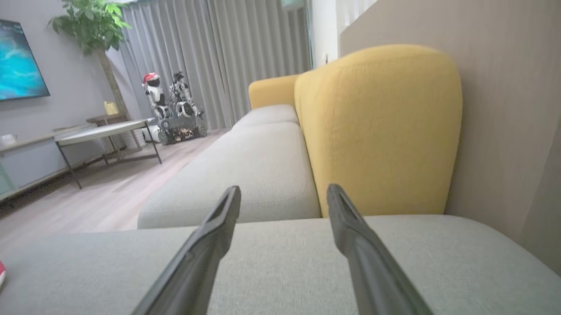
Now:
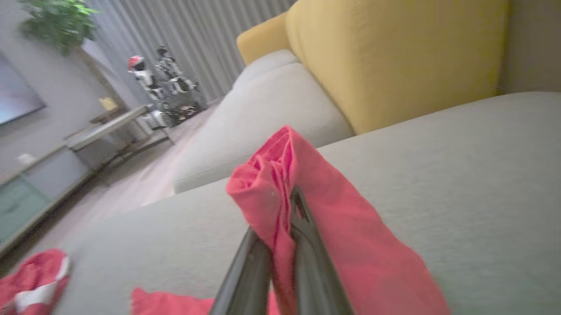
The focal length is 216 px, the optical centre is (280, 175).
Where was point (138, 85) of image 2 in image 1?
[146, 98]
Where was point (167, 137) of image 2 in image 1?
[157, 154]
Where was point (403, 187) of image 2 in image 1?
[325, 294]
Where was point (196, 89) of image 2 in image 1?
[200, 117]
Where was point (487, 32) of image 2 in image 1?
[439, 158]
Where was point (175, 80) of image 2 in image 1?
[182, 104]
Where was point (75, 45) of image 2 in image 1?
[99, 49]
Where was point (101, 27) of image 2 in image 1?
[129, 41]
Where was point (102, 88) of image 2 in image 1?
[111, 93]
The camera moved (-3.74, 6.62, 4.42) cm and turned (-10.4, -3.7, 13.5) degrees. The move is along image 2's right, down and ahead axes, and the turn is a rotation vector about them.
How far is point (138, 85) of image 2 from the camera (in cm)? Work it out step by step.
Same point in image 1: (146, 98)
Lens distortion: small
With the camera's turn undone = (146, 98) rotated by (10.4, 3.7, -13.5) degrees = (137, 89)
Parallax in y = 89 − 85 = 4 px, too small to triangulate
Depth by eye ≈ 346.0 cm
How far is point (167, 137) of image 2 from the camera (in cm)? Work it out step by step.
Same point in image 1: (157, 154)
Lens distortion: small
With the camera's turn undone = (157, 154) rotated by (10.4, 3.7, -13.5) degrees = (166, 143)
Parallax in y = 143 − 137 = 6 px, too small to triangulate
Depth by eye ≈ 223.3 cm
